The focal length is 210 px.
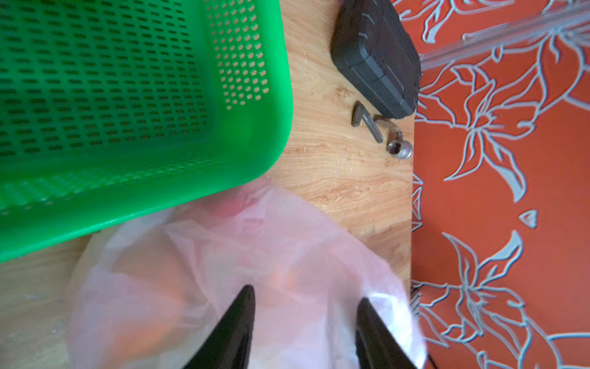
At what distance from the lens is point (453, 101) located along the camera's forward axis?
0.64 metres

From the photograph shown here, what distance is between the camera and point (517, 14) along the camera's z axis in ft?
1.58

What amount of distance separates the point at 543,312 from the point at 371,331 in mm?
787

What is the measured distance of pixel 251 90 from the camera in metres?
0.20

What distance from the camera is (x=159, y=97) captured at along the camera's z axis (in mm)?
206

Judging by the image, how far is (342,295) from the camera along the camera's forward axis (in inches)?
3.40

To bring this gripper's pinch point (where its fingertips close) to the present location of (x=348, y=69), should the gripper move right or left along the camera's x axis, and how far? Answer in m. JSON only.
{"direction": "right", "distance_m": 0.086}

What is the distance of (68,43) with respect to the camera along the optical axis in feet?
0.54

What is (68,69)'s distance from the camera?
16.4cm

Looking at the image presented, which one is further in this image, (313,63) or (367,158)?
(367,158)

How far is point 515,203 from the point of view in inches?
21.40

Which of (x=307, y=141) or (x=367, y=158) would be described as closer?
(x=307, y=141)

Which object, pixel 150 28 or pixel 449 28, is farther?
pixel 449 28

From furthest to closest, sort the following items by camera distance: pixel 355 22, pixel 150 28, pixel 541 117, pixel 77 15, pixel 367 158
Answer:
pixel 541 117 > pixel 367 158 > pixel 355 22 > pixel 150 28 > pixel 77 15

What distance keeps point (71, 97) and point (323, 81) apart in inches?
12.49

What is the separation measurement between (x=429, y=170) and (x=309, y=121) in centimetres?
54.5

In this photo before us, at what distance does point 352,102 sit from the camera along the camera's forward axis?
1.386 feet

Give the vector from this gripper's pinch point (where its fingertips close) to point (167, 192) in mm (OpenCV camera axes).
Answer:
(-86, -42, 41)

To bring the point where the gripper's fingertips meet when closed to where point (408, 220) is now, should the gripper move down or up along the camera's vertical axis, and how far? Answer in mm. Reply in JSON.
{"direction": "down", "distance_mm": 75}

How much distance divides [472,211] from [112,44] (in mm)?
827

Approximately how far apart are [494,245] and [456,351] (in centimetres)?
35.4

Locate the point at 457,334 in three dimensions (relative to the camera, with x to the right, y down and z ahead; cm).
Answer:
(50.0, 46.6, 65.5)

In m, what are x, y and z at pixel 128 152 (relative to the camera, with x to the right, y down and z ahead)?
(-0.157, -0.021, 0.189)

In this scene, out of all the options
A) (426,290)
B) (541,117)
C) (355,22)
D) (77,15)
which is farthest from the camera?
(426,290)

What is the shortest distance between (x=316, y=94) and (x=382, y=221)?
0.35 meters

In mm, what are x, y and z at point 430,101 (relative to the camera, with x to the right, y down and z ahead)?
(430, -233, 681)

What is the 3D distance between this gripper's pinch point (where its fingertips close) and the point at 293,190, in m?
0.24
